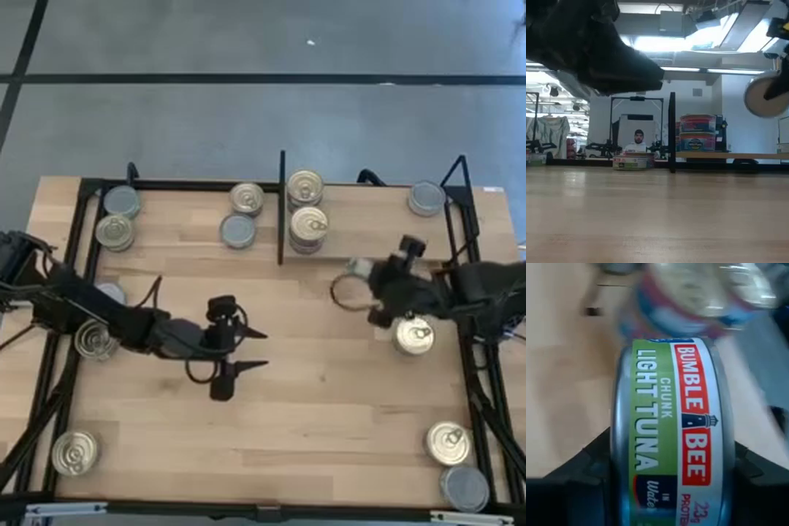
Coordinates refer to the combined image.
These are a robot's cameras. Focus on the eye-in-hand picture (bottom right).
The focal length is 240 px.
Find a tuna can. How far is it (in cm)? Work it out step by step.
Location: (672, 423)
Edges: (611, 431), (731, 431)
Size in pixels = 731 - 611 = 120 px
Real size: about 3.7 cm
Depth = focal length * real size / size in pixels = 240 * 3.7 / 120 = 7.4 cm
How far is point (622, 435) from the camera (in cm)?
7.4
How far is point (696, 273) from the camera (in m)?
0.223
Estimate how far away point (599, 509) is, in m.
0.063
